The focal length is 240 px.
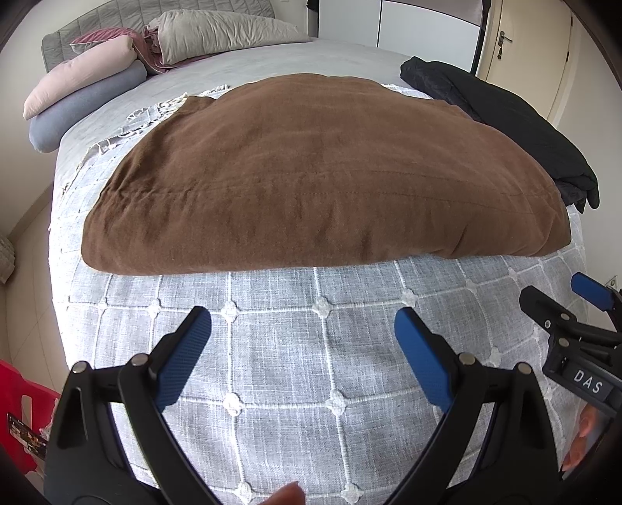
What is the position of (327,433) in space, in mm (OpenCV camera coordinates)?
(16, 121, 123)

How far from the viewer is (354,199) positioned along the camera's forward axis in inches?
6.90

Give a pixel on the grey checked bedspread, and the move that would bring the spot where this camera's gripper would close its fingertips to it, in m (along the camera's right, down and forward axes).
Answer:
(311, 365), offset (0.005, 0.045, 0.022)

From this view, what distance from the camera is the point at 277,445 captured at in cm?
11.8

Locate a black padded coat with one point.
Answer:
[505,124]

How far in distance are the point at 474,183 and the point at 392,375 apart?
0.616 ft

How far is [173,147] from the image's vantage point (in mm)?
241

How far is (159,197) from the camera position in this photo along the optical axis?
7.07 inches

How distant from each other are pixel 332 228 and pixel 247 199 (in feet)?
0.220

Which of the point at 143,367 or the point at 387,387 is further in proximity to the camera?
the point at 387,387

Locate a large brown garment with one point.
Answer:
(318, 179)

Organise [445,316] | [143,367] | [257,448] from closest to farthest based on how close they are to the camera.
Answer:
[143,367] → [257,448] → [445,316]

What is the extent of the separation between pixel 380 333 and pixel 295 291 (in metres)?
0.074

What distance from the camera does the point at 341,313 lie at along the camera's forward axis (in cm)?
17.5

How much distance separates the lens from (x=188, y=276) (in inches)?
7.53

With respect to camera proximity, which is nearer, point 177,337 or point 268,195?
point 177,337

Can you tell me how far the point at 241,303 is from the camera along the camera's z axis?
0.179 meters

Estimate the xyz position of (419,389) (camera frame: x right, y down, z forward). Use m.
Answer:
(0.084, 0.101, 0.137)

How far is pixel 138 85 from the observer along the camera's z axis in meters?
0.686

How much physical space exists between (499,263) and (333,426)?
230 millimetres
